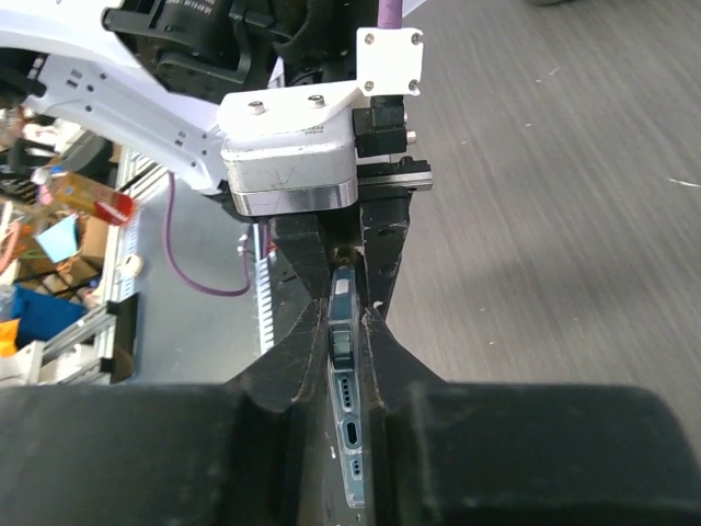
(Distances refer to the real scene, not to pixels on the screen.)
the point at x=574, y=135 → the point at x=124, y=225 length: 0.897 m
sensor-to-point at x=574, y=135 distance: 0.429 m
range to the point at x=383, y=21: 0.125 m
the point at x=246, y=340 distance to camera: 0.605 m
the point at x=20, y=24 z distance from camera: 0.279 m
